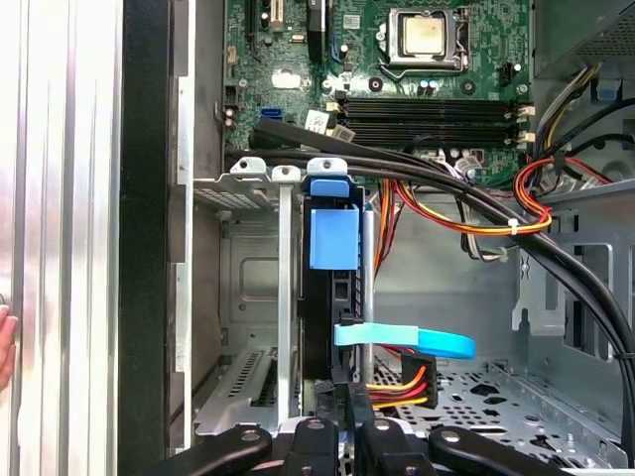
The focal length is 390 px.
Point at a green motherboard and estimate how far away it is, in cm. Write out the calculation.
Location: (270, 69)
Edges: (225, 73), (528, 73)
Apparent size = 528 - 225 = 303 px
Actual size ≈ 24.5 cm
Depth = focal length × actual size / apparent size = 390 × 24.5 / 303 = 31.5 cm
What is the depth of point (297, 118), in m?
0.31
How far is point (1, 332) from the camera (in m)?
0.31
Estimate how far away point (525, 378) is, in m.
0.31
